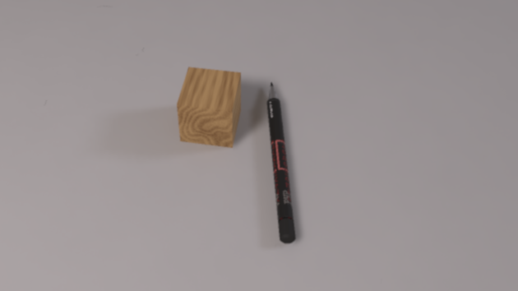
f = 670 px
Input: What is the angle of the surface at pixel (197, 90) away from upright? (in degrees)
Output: 90
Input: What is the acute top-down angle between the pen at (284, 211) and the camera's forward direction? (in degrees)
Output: 5
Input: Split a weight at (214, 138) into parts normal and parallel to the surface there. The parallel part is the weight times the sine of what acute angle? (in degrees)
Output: 90
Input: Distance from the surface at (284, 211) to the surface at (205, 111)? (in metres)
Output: 0.06
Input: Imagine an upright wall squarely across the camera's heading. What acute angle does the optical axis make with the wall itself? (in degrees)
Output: 41
